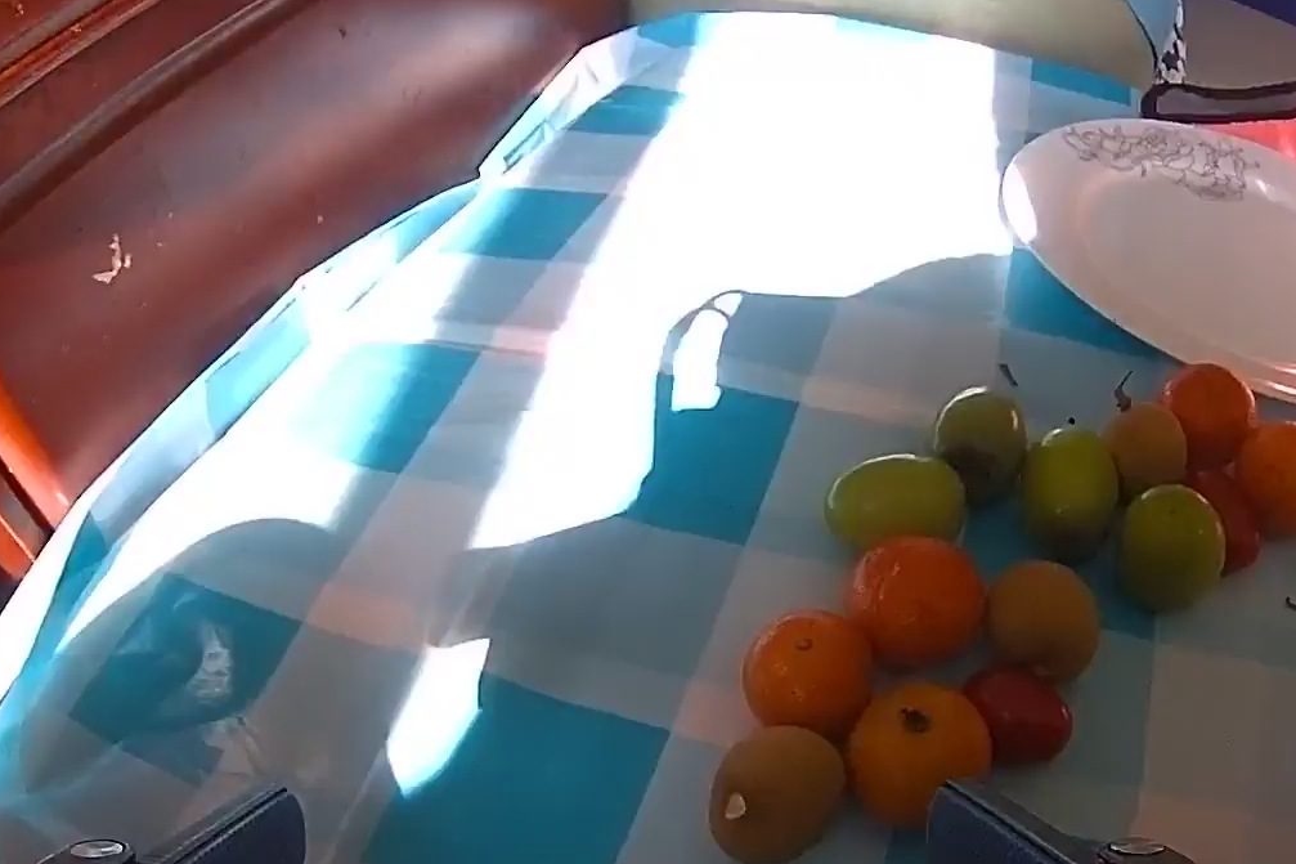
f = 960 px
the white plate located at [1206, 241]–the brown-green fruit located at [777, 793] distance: 29.4 centimeters
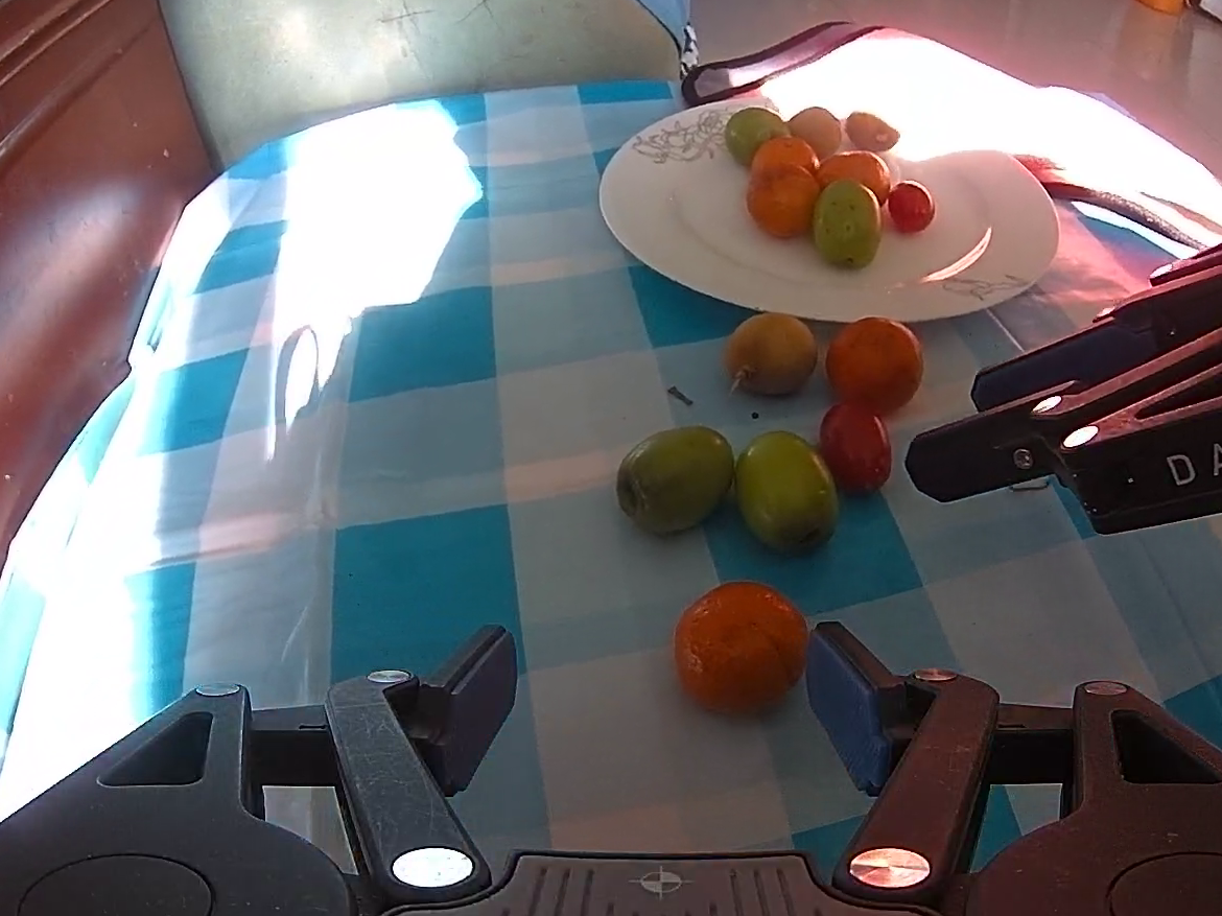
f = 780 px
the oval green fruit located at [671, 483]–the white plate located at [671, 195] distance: 17.3 centimeters
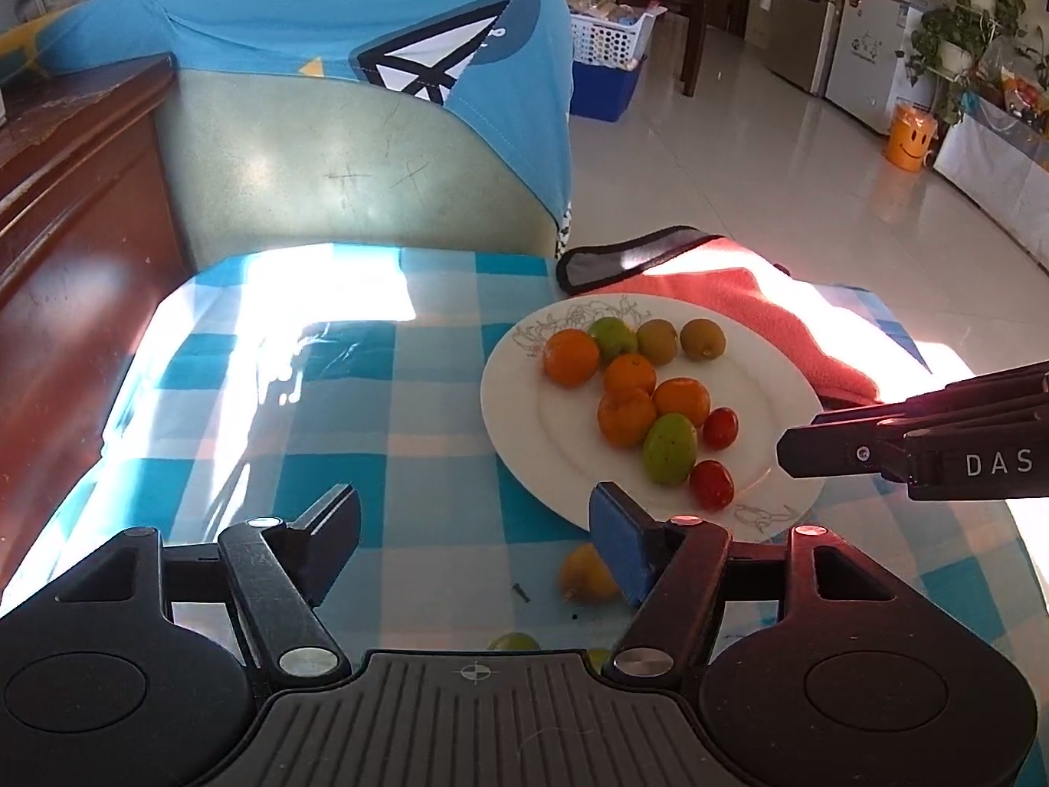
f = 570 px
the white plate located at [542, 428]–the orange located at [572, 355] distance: 4.7 centimeters
